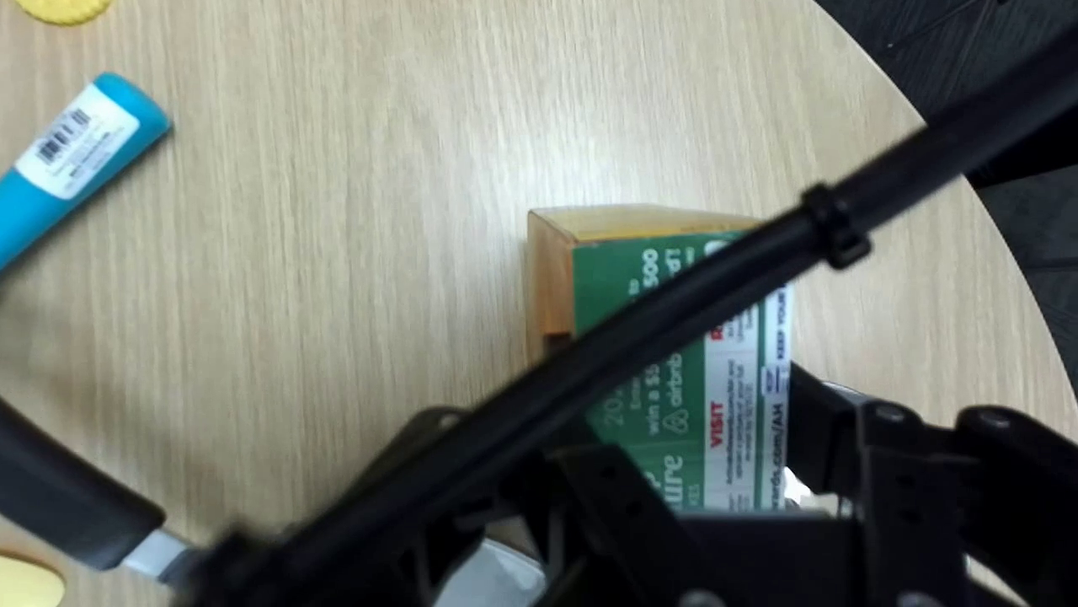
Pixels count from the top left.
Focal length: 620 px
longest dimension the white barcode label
Probably 45 mm.
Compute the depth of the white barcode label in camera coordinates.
The depth is 247 mm.
